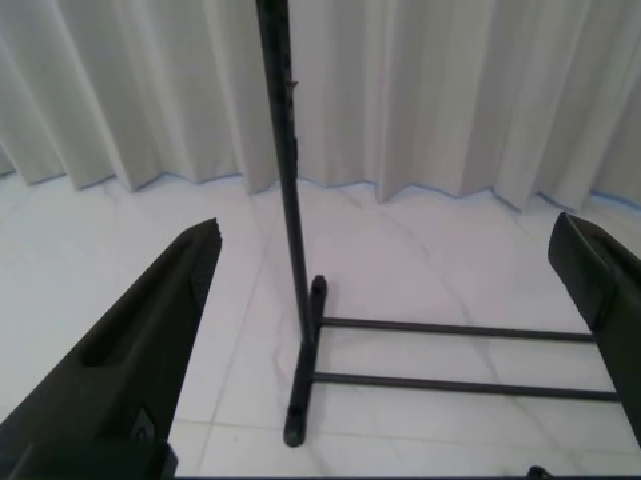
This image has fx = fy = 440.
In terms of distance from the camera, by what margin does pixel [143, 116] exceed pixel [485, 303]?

roughly 29.4 cm

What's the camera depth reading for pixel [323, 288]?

roughly 105.1 cm

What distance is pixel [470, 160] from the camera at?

roughly 124.1 cm

